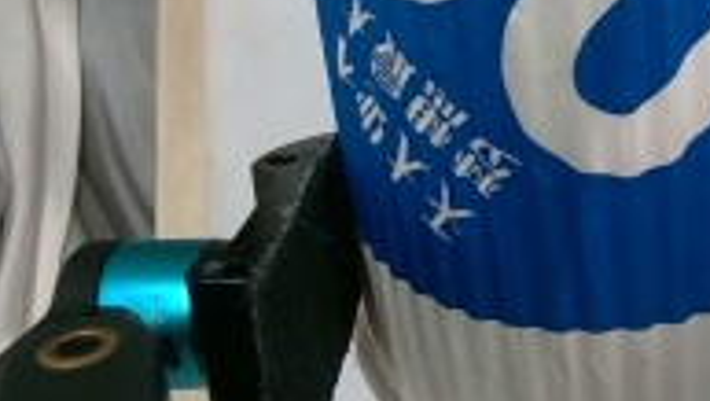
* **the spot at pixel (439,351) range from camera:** 96 millimeters
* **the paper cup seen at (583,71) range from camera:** 75 millimeters
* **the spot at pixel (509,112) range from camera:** 79 millimeters
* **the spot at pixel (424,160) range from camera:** 86 millimeters
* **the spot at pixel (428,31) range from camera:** 79 millimeters
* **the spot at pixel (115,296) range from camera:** 88 millimeters
